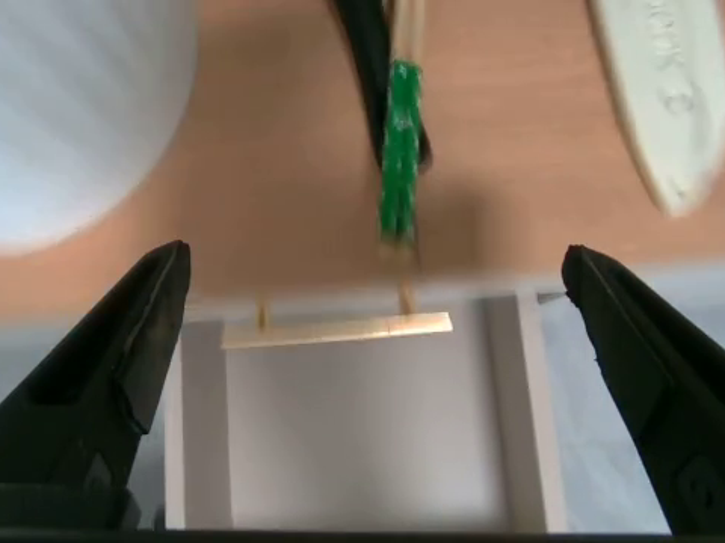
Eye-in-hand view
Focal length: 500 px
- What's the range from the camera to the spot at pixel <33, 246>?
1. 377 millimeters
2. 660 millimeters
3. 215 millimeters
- 3.
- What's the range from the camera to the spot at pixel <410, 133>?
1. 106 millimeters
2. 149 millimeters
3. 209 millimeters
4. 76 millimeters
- 3.
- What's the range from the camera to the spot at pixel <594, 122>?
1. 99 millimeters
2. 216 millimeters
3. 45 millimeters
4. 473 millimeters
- 2.
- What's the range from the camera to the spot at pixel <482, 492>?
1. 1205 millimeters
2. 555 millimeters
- 2.
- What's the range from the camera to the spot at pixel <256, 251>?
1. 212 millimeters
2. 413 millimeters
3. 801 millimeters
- 1.
